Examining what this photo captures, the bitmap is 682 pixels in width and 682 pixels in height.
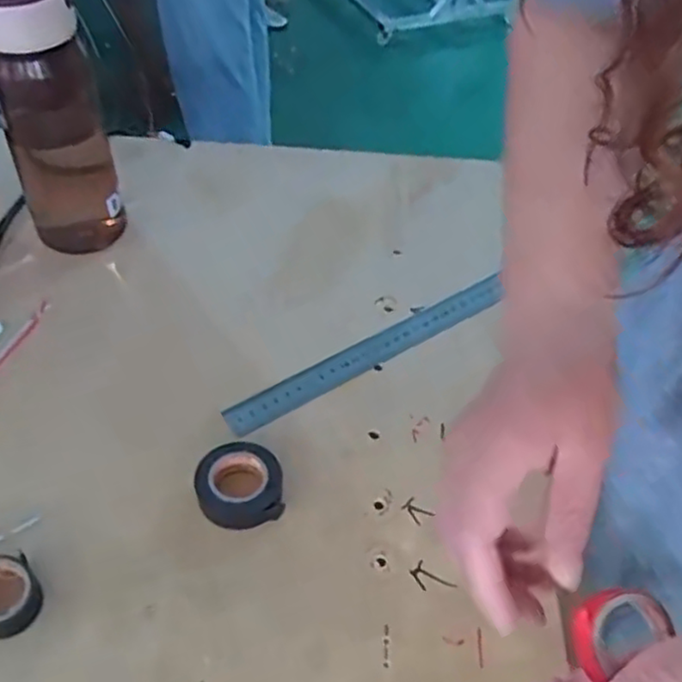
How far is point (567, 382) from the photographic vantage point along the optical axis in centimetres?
27.9

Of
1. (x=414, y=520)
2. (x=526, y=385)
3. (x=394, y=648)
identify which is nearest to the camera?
(x=526, y=385)

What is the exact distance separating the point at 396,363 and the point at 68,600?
279mm

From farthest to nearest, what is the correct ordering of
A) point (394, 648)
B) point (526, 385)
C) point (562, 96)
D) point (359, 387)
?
point (359, 387), point (394, 648), point (562, 96), point (526, 385)

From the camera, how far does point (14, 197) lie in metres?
0.64

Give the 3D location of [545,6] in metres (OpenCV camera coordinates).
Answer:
(0.090, -0.147, 0.321)

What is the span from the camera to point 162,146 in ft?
2.28

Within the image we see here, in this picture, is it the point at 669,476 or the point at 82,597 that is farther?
the point at 669,476

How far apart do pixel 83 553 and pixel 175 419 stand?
0.11 m

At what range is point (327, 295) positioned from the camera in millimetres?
566

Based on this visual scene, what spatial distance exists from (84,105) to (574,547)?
462mm

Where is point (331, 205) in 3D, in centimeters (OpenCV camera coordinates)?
(-0.9, -12.0, 62.3)

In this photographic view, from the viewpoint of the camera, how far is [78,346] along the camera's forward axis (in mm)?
513

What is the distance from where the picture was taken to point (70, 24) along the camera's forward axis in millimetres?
489

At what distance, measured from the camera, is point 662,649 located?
242mm

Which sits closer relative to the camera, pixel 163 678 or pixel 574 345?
pixel 574 345

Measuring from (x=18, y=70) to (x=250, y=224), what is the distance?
0.21 m

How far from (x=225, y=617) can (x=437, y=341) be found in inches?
10.48

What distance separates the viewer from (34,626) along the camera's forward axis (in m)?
0.36

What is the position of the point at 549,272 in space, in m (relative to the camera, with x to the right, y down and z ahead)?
(0.097, -0.031, 0.329)

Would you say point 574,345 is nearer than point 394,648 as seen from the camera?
Yes

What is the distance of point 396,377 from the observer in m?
0.51

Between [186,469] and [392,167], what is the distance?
36.2cm
